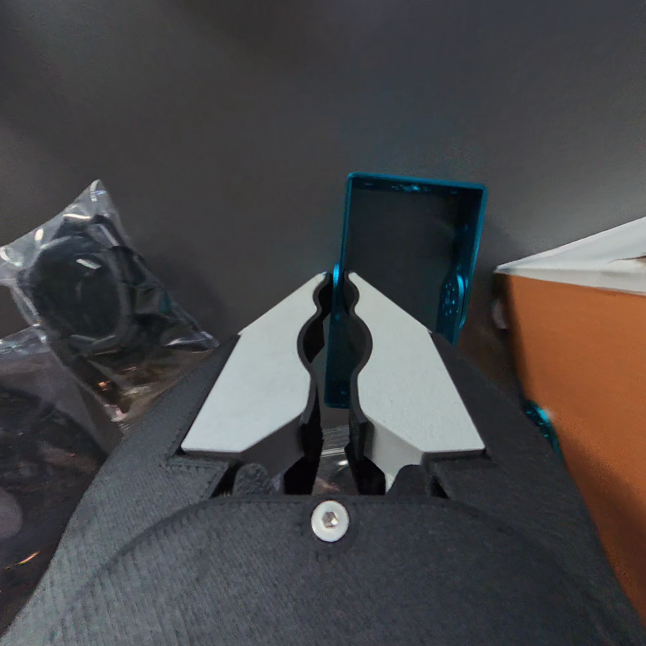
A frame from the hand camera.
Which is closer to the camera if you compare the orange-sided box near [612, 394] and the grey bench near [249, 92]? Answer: the orange-sided box
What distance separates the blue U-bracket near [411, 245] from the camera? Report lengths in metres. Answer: 0.147 m
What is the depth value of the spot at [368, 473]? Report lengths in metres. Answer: 0.164 m
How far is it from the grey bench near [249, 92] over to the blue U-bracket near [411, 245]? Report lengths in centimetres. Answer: 10.1 cm
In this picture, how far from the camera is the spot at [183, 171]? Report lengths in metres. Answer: 0.146 m
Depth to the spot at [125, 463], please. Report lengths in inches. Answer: 2.6 in
